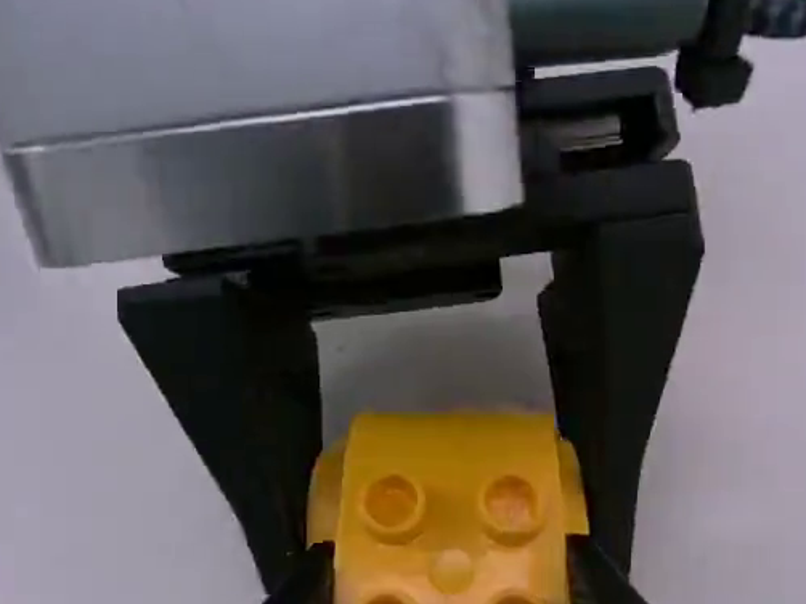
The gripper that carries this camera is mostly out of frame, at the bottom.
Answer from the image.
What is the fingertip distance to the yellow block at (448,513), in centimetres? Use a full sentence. Right now, the yellow block at (448,513) is 1.1 centimetres from the gripper tips.
